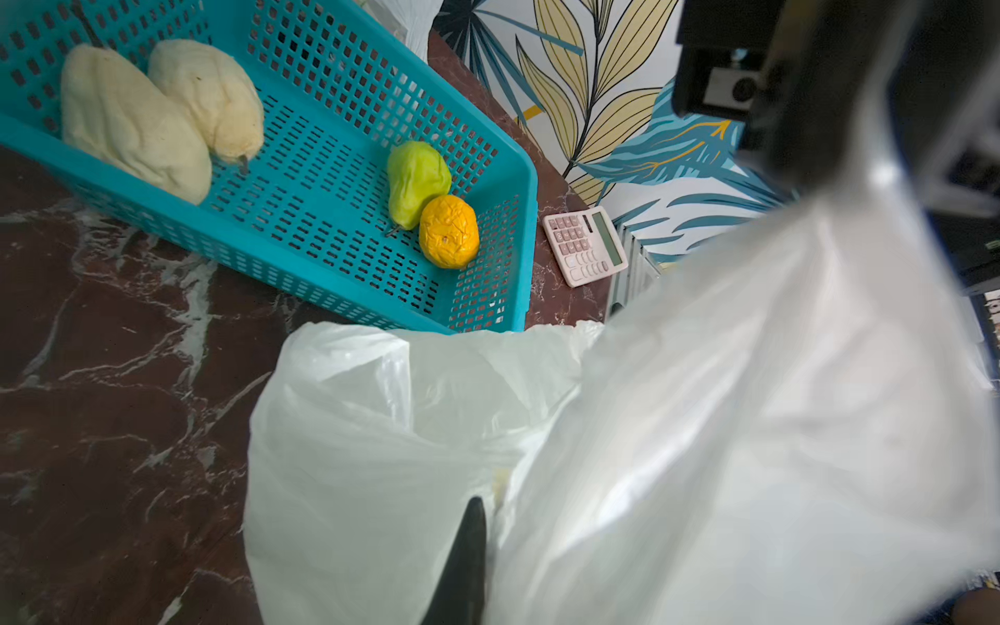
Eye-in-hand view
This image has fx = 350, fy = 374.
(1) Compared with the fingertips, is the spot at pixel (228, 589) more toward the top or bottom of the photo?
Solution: Bottom.
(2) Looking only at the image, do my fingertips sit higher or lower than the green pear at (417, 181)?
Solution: Lower.
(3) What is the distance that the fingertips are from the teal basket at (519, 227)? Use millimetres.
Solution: Approx. 315 millimeters.
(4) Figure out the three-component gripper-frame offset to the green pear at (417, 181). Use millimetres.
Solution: Left: 85 millimeters, up: 36 millimeters, forward: 322 millimeters.
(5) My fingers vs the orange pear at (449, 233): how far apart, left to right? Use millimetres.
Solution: Left: 52 millimeters.
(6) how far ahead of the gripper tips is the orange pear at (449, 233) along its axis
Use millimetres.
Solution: Approx. 302 millimeters.
